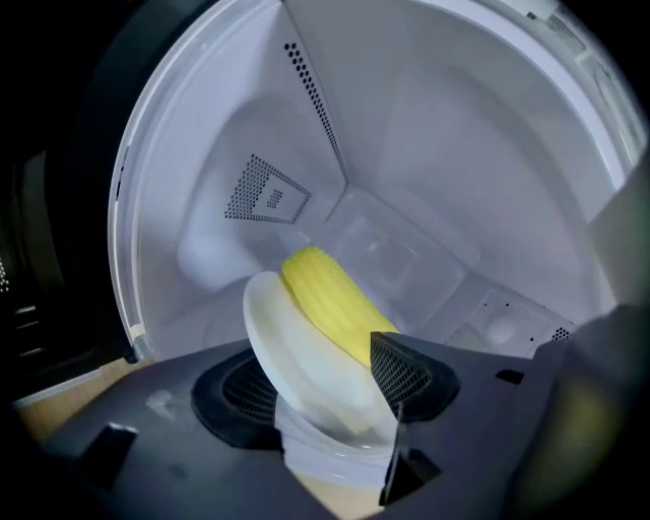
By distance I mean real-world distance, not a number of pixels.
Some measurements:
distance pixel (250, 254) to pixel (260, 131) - 12cm
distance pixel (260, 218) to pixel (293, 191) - 5cm
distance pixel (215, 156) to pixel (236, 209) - 5cm
